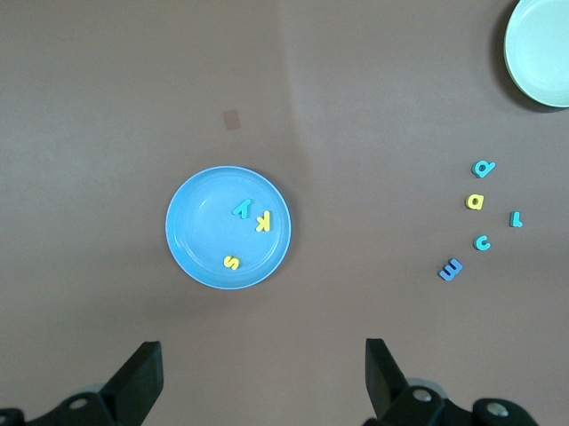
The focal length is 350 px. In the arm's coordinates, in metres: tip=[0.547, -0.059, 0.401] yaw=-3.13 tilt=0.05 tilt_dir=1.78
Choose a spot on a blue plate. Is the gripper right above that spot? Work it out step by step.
Blue plate: at (212, 226)
Going straight down, the gripper lands at: (278, 222)
Error right in the image ≈ -0.109 m
Error up in the image ≈ -0.006 m
Image right, in the arm's axes = (cos(yaw), sin(yaw)) = (cos(-3.13), sin(-3.13)) = (-1.000, -0.012)
Image up, in the arm's axes = (-sin(yaw), cos(yaw)) = (0.012, -1.000)
Move = error right · image right + error up · image up = -0.109 · (-1.000, -0.012) + (-0.006) · (0.012, -1.000) = (0.109, 0.007) m
New position = tip + move = (0.547, -0.059) + (0.109, 0.007) = (0.656, -0.052) m
Length of the move = √(0.109² + 0.007²) = 0.109 m
Lined up (within 0.02 m)? 0.109 ≥ 0.02, so no
